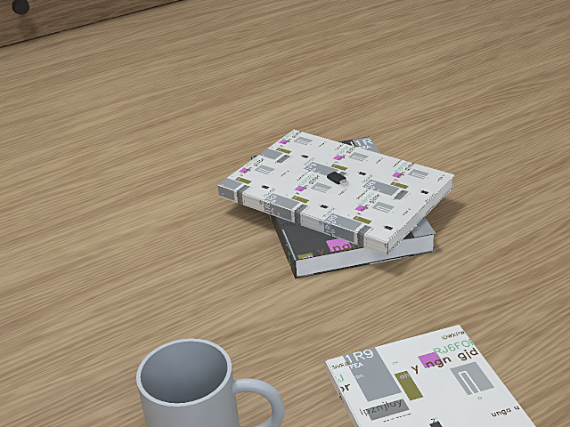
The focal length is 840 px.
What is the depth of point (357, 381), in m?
0.70
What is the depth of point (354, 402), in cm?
68.4
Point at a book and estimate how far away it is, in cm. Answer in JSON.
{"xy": [329, 206], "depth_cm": 87.8}
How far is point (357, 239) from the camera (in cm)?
84.1
